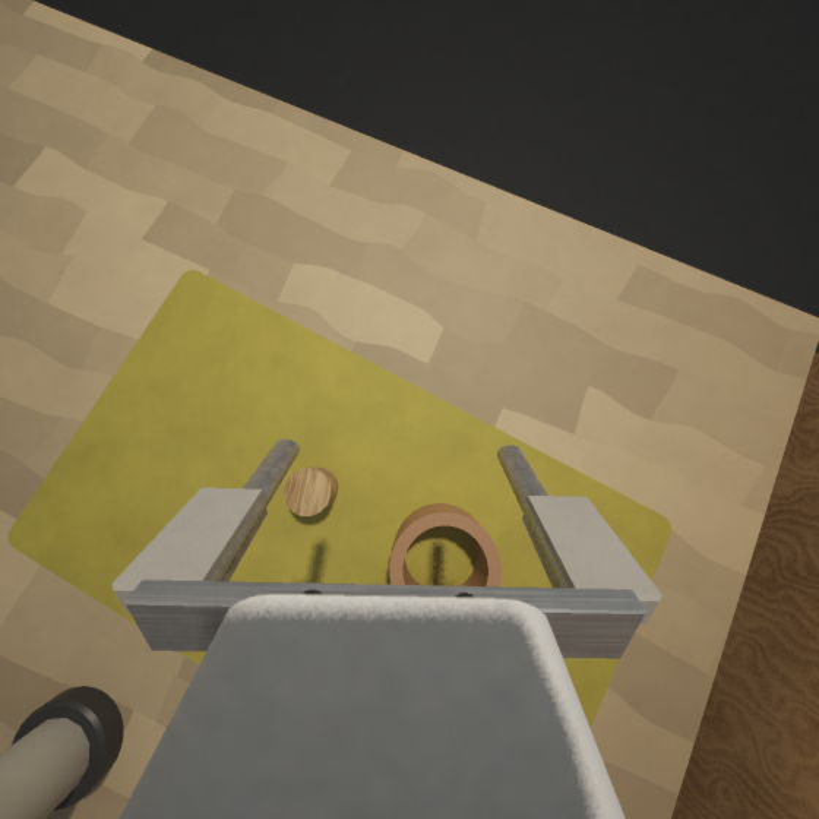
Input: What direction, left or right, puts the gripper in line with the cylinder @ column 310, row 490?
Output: left
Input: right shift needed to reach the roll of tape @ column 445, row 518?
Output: yes
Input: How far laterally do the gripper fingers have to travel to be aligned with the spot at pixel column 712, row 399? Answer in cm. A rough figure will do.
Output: right 34 centimeters
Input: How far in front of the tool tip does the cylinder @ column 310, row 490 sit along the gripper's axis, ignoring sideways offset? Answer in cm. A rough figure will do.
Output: 11 centimeters
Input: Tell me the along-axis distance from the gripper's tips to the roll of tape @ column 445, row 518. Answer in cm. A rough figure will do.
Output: 9 centimeters
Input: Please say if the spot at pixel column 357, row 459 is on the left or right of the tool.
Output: left
